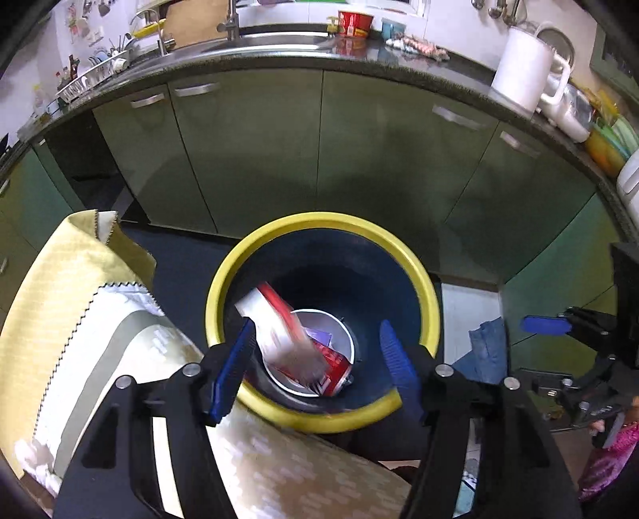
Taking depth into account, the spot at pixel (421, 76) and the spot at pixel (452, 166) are 24.7 centimeters apart.
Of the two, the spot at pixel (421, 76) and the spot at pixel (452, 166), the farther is the spot at pixel (452, 166).
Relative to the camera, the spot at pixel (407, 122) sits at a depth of 44.5 centimeters.
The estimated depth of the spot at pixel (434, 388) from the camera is 6.7 centimeters.
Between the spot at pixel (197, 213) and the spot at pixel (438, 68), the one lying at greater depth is the spot at pixel (197, 213).
